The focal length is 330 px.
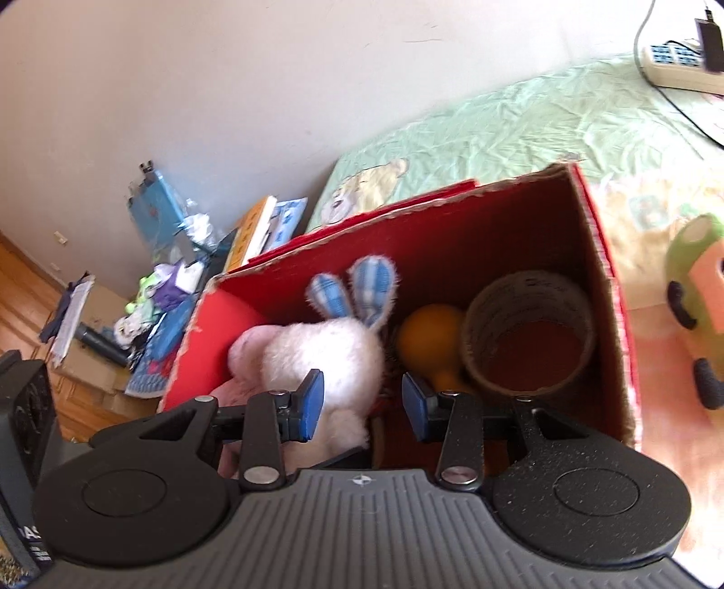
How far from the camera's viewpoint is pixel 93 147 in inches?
26.09

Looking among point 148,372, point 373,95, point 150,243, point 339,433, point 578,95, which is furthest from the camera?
point 150,243

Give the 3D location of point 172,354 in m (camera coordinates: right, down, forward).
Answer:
(-0.399, 0.126, 0.616)

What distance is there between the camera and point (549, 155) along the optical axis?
312 mm

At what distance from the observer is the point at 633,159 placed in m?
0.24

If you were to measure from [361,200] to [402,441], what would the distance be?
0.35 meters

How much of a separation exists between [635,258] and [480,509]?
255 mm

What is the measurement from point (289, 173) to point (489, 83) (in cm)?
45.1

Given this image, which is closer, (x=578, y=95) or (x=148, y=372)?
(x=578, y=95)

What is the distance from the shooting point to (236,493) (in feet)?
0.17

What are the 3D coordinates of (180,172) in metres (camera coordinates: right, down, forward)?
(-0.465, -0.307, 0.725)

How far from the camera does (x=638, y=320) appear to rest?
0.585 ft

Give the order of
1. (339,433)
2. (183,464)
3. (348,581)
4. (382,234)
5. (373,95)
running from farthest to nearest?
(373,95) > (382,234) > (339,433) > (183,464) > (348,581)

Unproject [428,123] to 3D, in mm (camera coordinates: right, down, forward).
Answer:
(106, -282, 503)

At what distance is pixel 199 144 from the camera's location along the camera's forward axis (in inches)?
25.55

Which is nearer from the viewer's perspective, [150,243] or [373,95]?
[373,95]

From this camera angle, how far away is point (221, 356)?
0.28 m

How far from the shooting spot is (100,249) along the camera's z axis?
1132mm

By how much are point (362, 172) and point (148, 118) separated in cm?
54.5

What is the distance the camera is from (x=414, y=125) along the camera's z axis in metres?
0.53

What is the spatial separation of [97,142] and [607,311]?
1.08 m

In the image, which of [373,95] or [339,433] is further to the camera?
[373,95]

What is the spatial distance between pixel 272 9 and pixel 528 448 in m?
0.62
